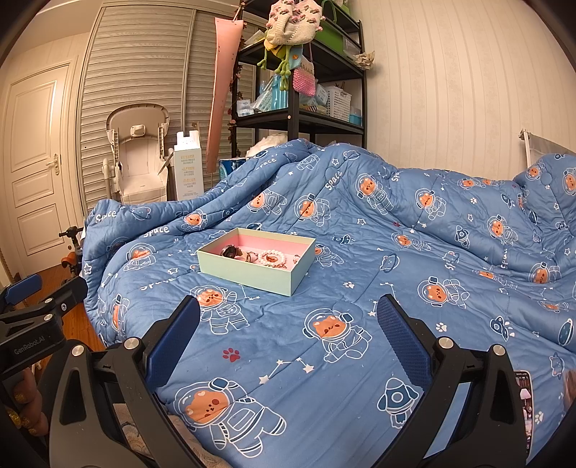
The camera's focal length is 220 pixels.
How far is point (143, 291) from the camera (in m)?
0.323
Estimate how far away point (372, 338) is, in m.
0.264
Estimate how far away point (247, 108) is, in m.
1.084
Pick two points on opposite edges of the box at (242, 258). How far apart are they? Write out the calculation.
Actual size ≈ 21.5 cm
Endpoints: (197, 252), (308, 268)
Apparent size = √((308 − 197)² + (268 − 252)²) = 112 px
